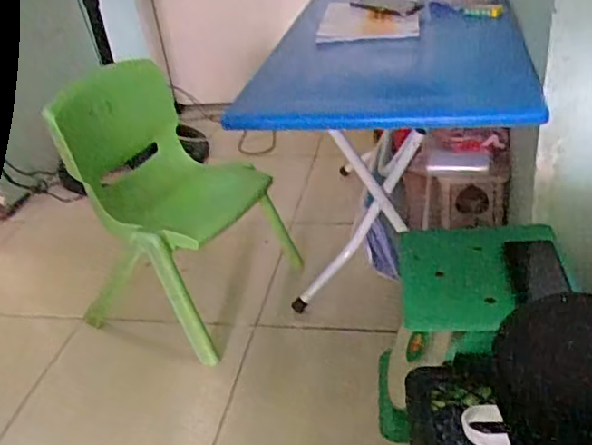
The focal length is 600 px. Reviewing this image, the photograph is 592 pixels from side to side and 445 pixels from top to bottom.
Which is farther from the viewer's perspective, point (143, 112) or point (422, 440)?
point (143, 112)

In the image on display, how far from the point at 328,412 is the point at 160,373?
1.177 feet

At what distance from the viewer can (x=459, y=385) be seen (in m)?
0.875

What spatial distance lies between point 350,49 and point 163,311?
68.0 centimetres

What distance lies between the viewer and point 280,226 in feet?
4.653

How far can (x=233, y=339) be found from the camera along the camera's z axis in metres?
1.273

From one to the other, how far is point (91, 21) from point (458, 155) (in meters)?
1.230

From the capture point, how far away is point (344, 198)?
79.43 inches

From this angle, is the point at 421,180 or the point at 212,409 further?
the point at 421,180

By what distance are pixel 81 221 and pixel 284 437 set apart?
3.243 ft

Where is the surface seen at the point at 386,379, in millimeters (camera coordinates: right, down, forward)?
(159, 274, 1059)

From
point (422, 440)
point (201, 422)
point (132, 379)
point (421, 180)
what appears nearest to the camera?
point (422, 440)

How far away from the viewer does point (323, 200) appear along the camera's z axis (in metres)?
2.058

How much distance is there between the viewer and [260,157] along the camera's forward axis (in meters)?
2.052

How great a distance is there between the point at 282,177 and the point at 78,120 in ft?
2.957

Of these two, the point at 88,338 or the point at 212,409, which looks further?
the point at 88,338

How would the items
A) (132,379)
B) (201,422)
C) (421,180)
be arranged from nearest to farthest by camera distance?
(201,422), (132,379), (421,180)

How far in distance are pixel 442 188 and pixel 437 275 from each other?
529 mm

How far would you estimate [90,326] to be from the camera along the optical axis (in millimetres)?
1417

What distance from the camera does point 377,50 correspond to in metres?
1.204

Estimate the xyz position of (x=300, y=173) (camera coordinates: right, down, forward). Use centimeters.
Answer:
(1.5, -16.1, 200.3)

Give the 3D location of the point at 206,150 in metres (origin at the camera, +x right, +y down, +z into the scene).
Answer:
(-0.321, -0.258, 2.163)

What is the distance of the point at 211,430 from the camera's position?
106.6 cm
